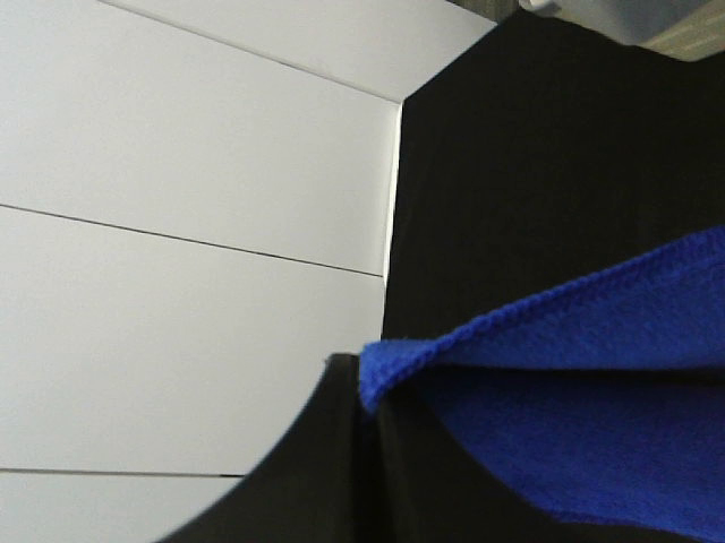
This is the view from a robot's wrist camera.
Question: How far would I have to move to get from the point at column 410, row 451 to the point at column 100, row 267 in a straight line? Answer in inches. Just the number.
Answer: 38.8

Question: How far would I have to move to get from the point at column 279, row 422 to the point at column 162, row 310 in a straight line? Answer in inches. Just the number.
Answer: 11.8

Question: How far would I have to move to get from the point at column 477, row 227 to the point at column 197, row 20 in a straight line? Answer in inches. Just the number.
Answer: 26.9

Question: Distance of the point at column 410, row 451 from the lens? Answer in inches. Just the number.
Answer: 3.1

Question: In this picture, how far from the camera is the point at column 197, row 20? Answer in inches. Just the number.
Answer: 43.5

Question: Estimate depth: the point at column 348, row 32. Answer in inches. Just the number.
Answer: 49.9

